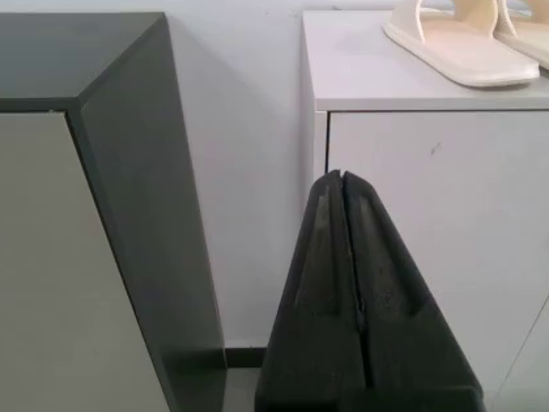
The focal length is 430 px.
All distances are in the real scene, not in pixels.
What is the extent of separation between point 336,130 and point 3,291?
1.198ft

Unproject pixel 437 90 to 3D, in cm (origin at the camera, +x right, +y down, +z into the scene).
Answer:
(12.6, -8.9, 32.1)

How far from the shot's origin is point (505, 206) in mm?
361

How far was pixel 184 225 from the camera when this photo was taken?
2.046ft

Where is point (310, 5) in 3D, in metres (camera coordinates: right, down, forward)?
(0.045, -0.245, 0.518)

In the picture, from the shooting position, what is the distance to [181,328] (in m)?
0.605

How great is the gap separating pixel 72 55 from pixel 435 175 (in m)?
0.347

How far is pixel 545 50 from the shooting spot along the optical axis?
13.34 inches

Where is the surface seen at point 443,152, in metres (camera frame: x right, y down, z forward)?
(0.137, -0.043, 0.334)

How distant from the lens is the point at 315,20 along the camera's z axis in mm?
494

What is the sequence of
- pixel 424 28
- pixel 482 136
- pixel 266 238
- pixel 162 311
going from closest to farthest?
pixel 482 136 → pixel 424 28 → pixel 162 311 → pixel 266 238

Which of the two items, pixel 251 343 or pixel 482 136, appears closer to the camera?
pixel 482 136

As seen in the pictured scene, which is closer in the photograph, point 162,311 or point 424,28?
point 424,28

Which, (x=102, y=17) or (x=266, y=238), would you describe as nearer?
(x=102, y=17)

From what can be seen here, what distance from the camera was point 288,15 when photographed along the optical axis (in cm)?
52.7

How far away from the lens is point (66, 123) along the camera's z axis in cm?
33.7

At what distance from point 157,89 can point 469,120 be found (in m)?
0.348

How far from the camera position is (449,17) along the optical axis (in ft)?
1.417

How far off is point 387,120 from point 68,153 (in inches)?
9.96

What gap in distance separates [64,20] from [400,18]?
0.378 metres

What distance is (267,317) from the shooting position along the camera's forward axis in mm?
860

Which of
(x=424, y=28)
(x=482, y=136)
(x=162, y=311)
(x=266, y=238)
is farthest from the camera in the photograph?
(x=266, y=238)

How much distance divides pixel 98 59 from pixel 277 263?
470 mm
